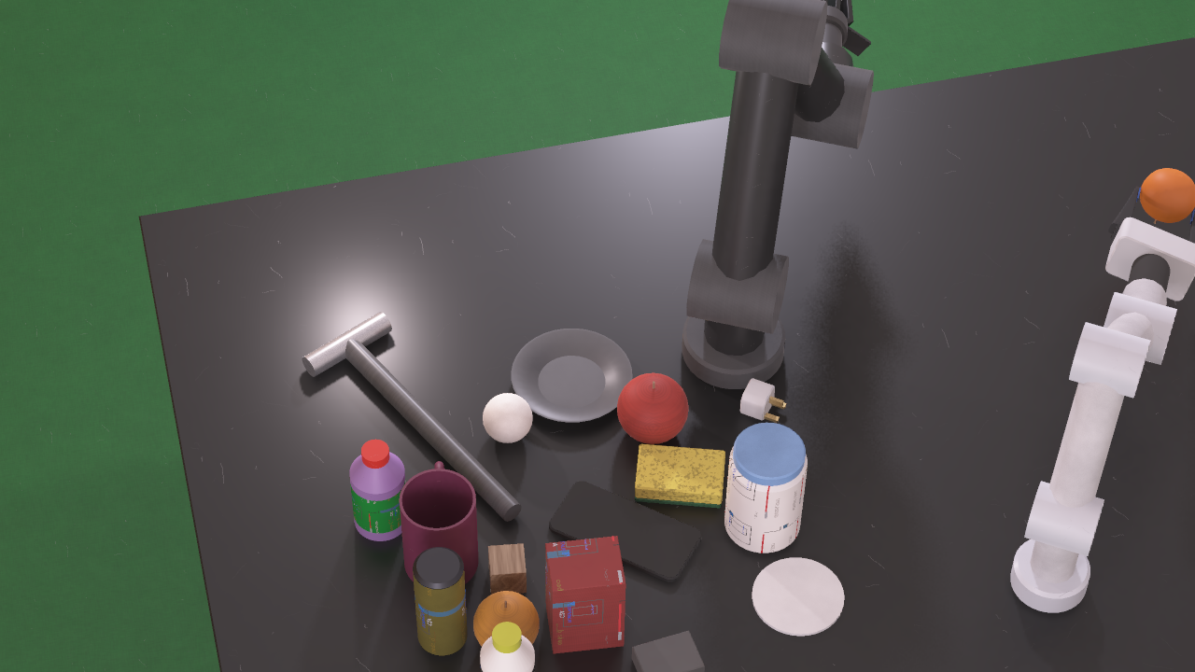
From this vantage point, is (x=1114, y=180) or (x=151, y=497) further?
(x=151, y=497)

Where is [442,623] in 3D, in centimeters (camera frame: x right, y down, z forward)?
(-16.2, 30.2, 268.9)

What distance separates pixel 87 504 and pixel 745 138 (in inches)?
51.27

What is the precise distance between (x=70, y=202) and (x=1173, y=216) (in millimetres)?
1801

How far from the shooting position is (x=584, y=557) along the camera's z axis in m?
2.680

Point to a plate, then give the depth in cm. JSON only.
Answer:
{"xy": [570, 374], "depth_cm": 298.7}

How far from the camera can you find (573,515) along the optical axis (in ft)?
9.355

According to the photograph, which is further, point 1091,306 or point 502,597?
point 1091,306

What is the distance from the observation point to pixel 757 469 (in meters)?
2.733

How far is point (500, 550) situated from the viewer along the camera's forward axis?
278.3 centimetres

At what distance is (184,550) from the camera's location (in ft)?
11.760

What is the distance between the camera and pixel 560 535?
283.9 centimetres

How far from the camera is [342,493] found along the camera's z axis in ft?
9.443

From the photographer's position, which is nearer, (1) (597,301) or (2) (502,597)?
(2) (502,597)

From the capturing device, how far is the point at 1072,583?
108.94 inches

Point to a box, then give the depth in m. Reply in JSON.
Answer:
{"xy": [585, 595], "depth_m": 2.666}

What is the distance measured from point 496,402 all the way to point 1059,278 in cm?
71.6

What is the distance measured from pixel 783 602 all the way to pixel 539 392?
395mm

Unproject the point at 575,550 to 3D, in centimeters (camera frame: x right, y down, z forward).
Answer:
(-2.3, 22.4, 268.6)
